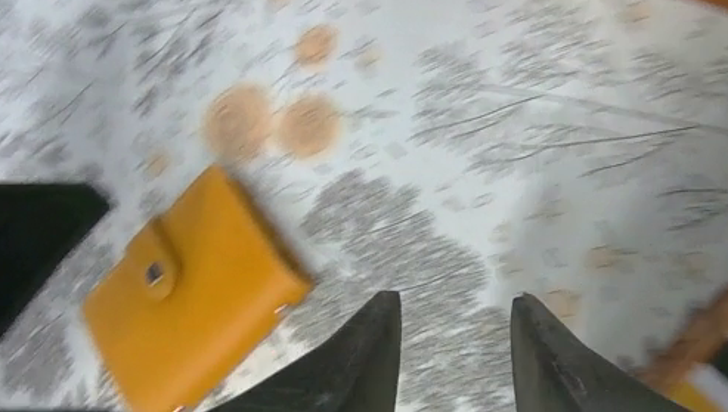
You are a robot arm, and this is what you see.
Camera-to-spot at (x=467, y=231) range? Round it. Don't use digits. Answer: Twenty-six centimetres
Estimate how far from the lens the spot at (x=136, y=52) is. Round it. Don't use digits. Answer: Thirty-six centimetres
Looking at this photo, what's the depth of the spot at (x=634, y=316)? Round it. Don't use digits. Answer: Twenty-two centimetres
